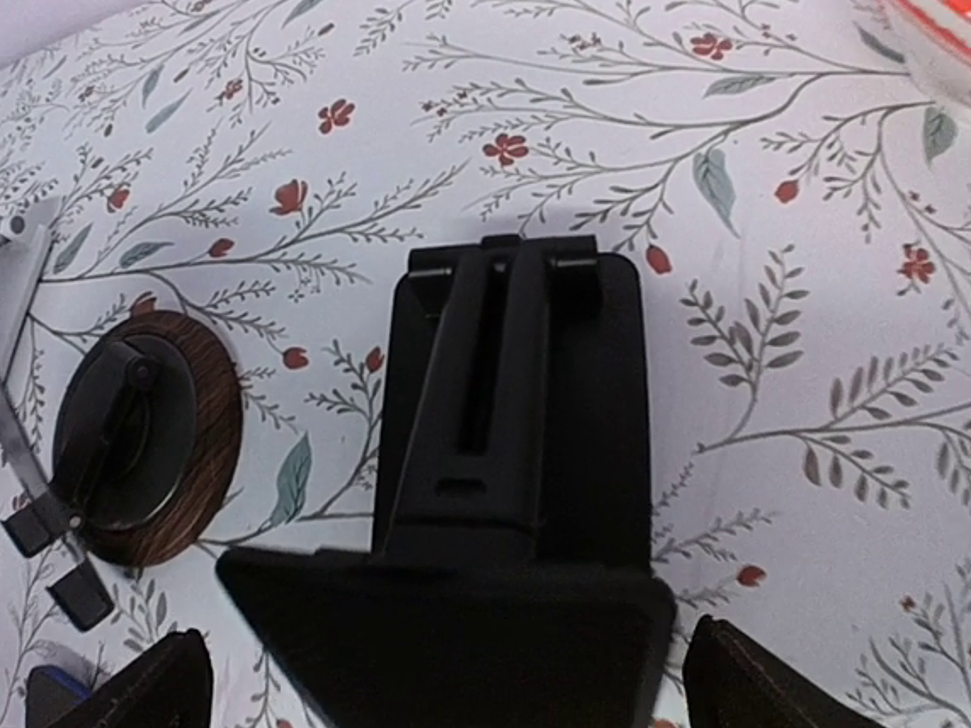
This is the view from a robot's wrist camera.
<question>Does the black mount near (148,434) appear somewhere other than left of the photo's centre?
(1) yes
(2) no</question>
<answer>(2)</answer>
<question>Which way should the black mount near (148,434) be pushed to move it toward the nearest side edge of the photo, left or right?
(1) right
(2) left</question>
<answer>(2)</answer>
